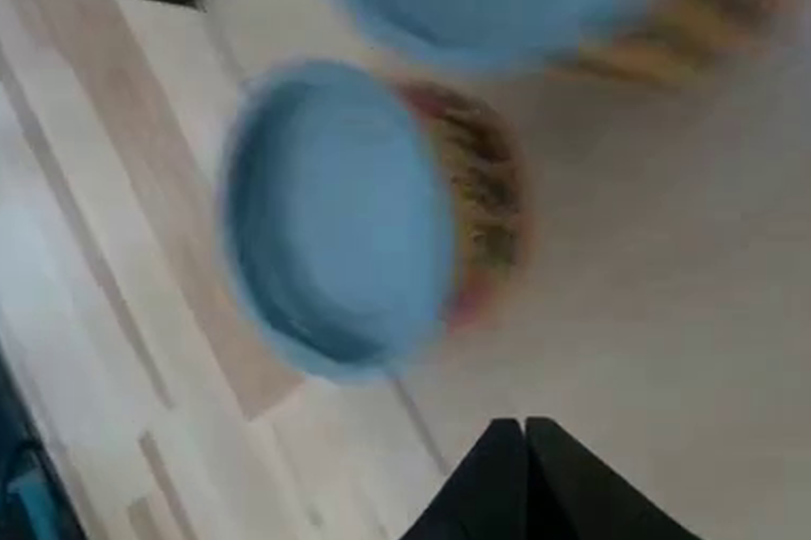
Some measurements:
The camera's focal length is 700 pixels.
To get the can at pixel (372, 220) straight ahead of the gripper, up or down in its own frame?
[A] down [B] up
B

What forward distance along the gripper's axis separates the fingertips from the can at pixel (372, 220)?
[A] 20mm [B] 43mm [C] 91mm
B

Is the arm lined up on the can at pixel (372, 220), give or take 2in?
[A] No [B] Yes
B

